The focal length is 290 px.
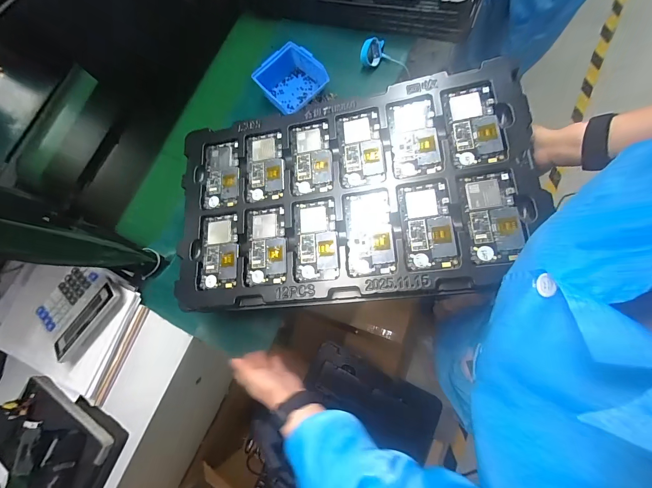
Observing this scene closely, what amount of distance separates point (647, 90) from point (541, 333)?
1507mm

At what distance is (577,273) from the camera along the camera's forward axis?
23.3 centimetres

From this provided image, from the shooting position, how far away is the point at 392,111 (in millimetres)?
468

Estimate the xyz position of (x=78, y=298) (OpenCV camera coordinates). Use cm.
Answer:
(-50.3, 11.1, 59.5)

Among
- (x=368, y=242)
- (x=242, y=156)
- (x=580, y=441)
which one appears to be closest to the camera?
(x=580, y=441)

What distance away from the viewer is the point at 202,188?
52.2 cm

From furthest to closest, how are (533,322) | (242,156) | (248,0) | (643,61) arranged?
(643,61) → (248,0) → (242,156) → (533,322)

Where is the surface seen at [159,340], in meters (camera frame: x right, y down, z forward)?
(-0.385, 0.223, 0.676)

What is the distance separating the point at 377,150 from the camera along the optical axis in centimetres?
46.1

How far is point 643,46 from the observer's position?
1.06 metres

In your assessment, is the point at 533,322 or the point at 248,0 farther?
the point at 248,0

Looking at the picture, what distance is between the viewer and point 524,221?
15.11 inches

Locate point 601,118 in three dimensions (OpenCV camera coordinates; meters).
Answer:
(0.363, -0.165, 0.386)

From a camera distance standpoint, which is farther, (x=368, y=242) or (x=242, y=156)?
(x=242, y=156)

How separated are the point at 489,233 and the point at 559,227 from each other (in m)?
0.12

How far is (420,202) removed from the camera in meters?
0.44

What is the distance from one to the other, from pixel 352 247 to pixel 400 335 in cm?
59.8

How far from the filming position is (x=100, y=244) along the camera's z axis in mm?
523

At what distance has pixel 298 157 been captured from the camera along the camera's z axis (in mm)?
493

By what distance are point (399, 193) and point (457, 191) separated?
8.0 cm

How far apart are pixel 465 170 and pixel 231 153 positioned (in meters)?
0.39

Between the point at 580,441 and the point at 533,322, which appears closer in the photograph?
the point at 580,441

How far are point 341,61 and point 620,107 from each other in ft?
3.98
